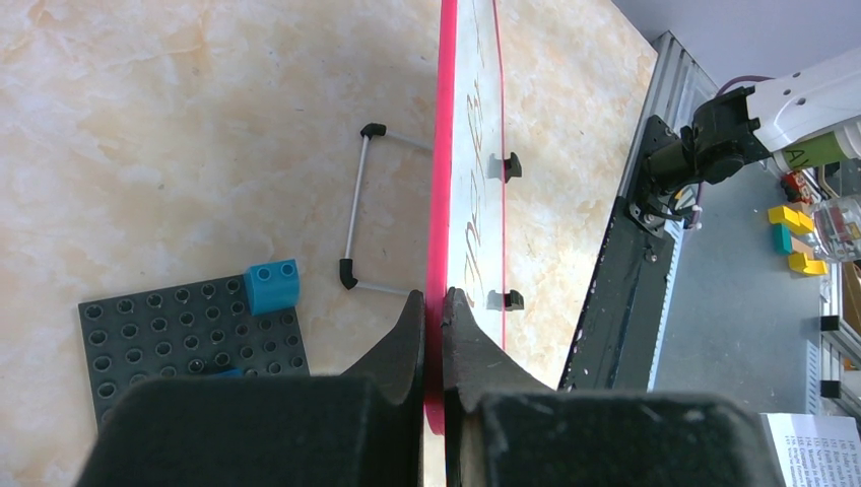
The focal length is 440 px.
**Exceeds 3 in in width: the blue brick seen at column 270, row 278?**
no

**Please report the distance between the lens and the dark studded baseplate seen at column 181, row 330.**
approximately 11.4 in

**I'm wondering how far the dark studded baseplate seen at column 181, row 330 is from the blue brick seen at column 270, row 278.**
approximately 2.7 in

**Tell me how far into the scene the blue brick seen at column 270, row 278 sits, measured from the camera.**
approximately 11.7 in

